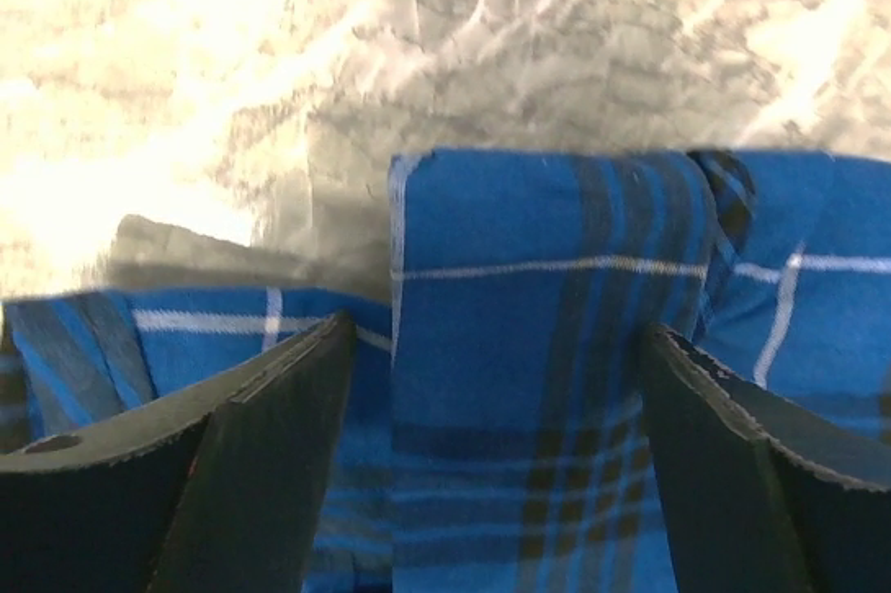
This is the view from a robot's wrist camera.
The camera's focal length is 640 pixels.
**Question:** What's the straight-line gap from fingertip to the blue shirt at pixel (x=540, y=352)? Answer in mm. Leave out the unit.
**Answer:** 12

